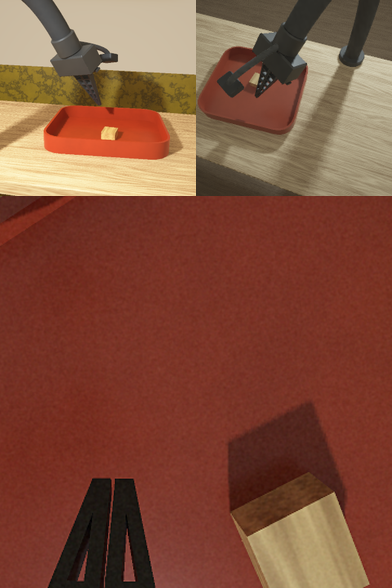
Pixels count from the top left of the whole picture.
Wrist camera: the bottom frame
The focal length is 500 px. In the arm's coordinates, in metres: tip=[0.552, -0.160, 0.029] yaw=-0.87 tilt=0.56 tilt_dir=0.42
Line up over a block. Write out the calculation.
Block: pixel (300, 548)
Going straight down, the gripper lands at: (99, 418)
Error right in the image ≈ 0.073 m
Error up in the image ≈ -0.046 m
Image right, in the arm's axes = (cos(yaw), sin(yaw)) = (cos(-0.87), sin(-0.87)) = (0.645, -0.764)
Image up, in the arm's axes = (-sin(yaw), cos(yaw)) = (0.764, 0.645)
Move = error right × image right + error up × image up = 0.073 × (0.645, -0.764) + (-0.046) × (0.764, 0.645) = (0.012, -0.085) m
New position = tip + move = (0.552, -0.160) + (0.012, -0.085) = (0.564, -0.245) m
Distance to move = √(0.012² + (-0.085)²) = 0.086 m
Lined up to begin with (within 0.02 m)? 0.086 ≥ 0.02, so no
